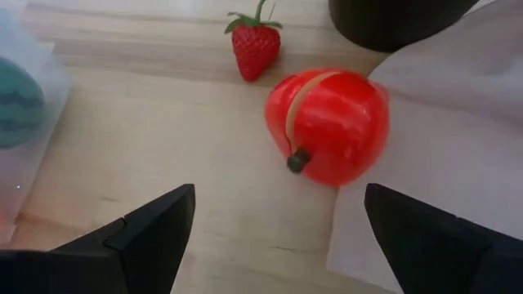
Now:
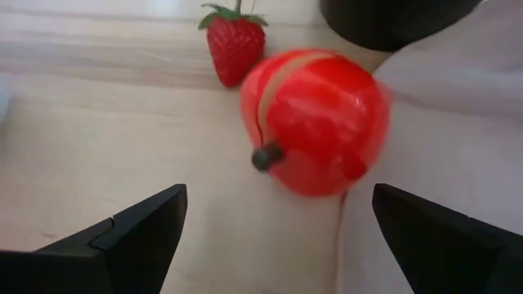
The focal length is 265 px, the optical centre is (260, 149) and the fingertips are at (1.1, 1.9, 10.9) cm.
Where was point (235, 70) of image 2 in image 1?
[255, 68]
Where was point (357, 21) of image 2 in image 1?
[360, 27]
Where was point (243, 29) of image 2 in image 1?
[262, 34]
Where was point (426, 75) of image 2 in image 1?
[418, 75]
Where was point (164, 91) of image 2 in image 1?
[195, 84]
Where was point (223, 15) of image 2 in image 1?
[246, 22]
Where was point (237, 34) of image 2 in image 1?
[257, 38]
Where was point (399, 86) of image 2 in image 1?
[395, 85]
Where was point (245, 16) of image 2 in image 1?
[264, 23]
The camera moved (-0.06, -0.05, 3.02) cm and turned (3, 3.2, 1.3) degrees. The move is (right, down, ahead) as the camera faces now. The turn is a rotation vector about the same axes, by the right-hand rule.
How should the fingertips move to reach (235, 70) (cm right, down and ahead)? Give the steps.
In image 1: (255, 68)
Lens distortion: small
Corrected for the turn = (255, 68) rotated by (-3, -3.2, -1.3) degrees = (239, 83)
Disparity in y = 83 - 70 = 13 px
Pixels from centre = 83 - 149 = -66 px
Depth = (focal length × move down - pixels from centre × move ahead) / disparity = (265 × (-0.05) - (-66) × 3.02) / 13 = (-13.25 - (-199.32)) / 13 = 186.07 / 13 = 14.3 cm
Right of the camera = (x - centre x) × depth / focal length = (235 - 260) × 14.3 / 265 = -1.3 cm
Down from the camera = (y - centre y) × depth / focal length = (70 - 149) × 14.3 / 265 = -4.3 cm
From the fingertips = (right, down, depth) - fingertips = (-1.3, -4.3, 14.3) - (1.1, 1.9, 10.9) = (-2.4, -6.2, 3.4) cm
Between the fingers? no
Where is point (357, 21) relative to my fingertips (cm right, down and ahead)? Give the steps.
In image 1: (360, 27)
Lens distortion: small
Corrected for the turn = (360, 27) rotated by (-3, -3.2, -1.3) degrees = (339, 44)
Disparity in y = 44 - 21 = 23 px
Pixels from centre = 44 - 149 = -105 px
Depth = (focal length × move down - pixels from centre × move ahead) / disparity = (265 × (-0.05) - (-105) × 3.02) / 23 = (-13.25 - (-317.1)) / 23 = 303.85 / 23 = 13.2 cm
Right of the camera = (x - centre x) × depth / focal length = (357 - 260) × 13.2 / 265 = 4.8 cm
Down from the camera = (y - centre y) × depth / focal length = (21 - 149) × 13.2 / 265 = -6.4 cm
From the fingertips = (right, down, depth) - fingertips = (4.8, -6.4, 13.2) - (1.1, 1.9, 10.9) = (3.7, -8.3, 2.3) cm
Between the fingers? no
